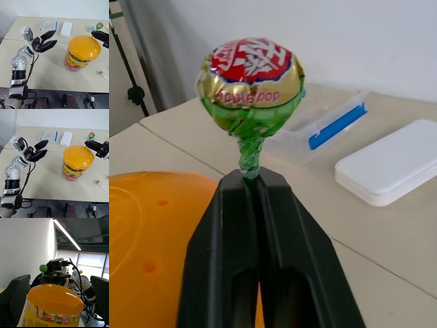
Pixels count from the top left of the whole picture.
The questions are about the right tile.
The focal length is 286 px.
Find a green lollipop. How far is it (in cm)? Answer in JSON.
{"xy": [250, 83], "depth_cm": 7.1}
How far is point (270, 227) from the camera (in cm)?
6.6
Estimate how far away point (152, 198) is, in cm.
12.0
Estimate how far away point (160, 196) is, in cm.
12.2
